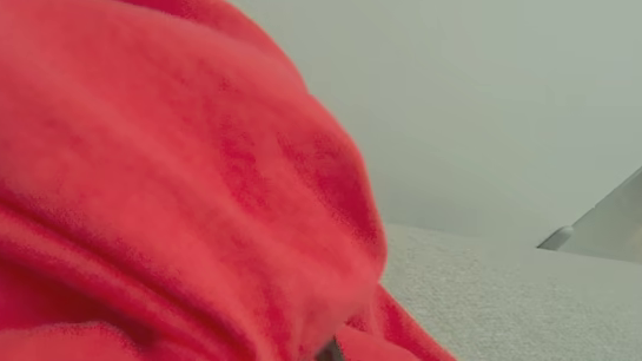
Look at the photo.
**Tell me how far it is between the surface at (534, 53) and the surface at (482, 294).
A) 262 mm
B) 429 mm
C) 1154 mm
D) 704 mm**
B

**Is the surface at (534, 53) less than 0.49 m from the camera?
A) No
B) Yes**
A

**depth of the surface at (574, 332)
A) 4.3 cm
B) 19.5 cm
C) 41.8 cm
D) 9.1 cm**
C

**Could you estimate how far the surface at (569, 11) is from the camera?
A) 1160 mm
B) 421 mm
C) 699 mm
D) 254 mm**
C

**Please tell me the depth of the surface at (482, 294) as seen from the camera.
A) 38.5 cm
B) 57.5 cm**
A

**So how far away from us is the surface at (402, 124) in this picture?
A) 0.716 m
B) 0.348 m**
A

